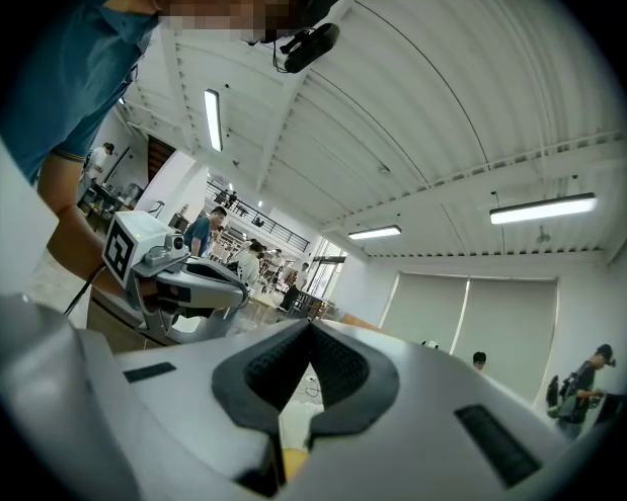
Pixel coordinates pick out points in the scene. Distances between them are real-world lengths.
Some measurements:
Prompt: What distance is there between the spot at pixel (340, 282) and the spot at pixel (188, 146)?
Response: About 577cm.

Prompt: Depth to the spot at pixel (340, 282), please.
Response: About 522cm.

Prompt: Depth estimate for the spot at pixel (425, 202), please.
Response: About 159cm.

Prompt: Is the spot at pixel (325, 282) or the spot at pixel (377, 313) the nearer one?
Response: The spot at pixel (377, 313).

